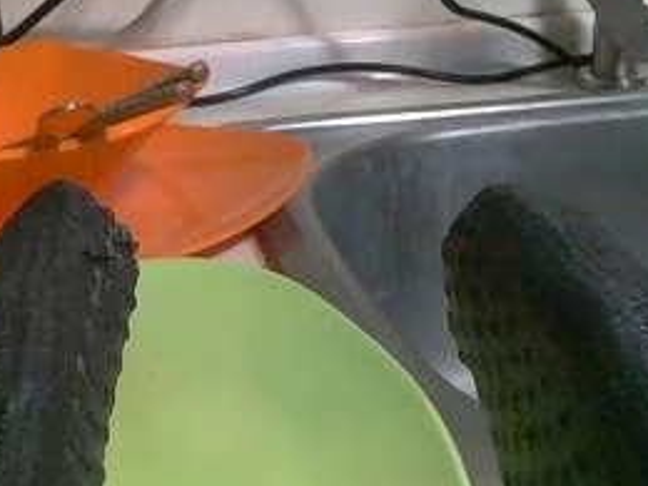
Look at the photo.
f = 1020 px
<question>Tell me the distance from the viewpoint to the spot at pixel (6, 98). (Unit: millimetres) Return JSON.</question>
<answer>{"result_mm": 484}</answer>
<question>Distance of the spot at pixel (504, 230) relative to the spot at pixel (397, 23)? (Unit: millimetres) Return JSON.</question>
<answer>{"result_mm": 579}</answer>
<question>Could you estimate how far the spot at pixel (73, 392) is from the camera? (Unit: millimetres) Return JSON.</question>
<answer>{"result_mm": 71}</answer>
